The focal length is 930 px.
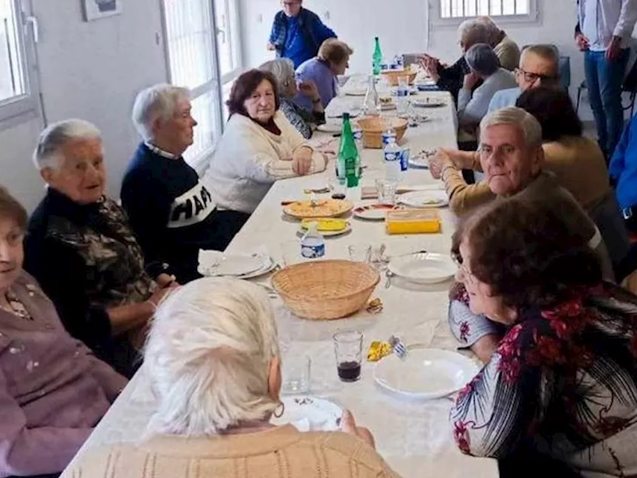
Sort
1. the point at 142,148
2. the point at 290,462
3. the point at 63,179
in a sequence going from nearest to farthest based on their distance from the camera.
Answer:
1. the point at 290,462
2. the point at 63,179
3. the point at 142,148

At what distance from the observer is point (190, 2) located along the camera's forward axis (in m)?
7.49

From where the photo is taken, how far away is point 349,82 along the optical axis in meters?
6.75

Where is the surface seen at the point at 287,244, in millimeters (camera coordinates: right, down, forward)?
(-96, 17, 2867)

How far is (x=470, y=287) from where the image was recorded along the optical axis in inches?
69.9

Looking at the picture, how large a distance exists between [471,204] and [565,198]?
1083 millimetres

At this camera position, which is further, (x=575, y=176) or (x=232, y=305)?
(x=575, y=176)

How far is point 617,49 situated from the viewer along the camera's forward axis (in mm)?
6601

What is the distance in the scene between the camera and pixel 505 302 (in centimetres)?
169

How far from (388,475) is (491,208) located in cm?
67

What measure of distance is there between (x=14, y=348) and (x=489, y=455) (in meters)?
1.02

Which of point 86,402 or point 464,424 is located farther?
point 86,402

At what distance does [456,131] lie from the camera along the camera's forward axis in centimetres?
524

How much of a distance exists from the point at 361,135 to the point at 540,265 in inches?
111

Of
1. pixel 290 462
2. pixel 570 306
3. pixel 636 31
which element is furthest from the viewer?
pixel 636 31

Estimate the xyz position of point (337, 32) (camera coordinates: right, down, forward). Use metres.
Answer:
(0.18, -1.92, 8.65)

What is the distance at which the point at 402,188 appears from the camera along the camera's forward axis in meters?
3.49

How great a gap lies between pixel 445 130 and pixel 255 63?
4558 millimetres

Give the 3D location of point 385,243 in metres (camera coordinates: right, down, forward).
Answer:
(0.20, 0.01, 2.82)

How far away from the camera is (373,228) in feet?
9.88

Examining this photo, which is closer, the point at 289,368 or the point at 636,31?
the point at 289,368

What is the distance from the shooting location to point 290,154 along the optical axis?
164 inches

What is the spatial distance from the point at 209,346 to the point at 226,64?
24.6ft
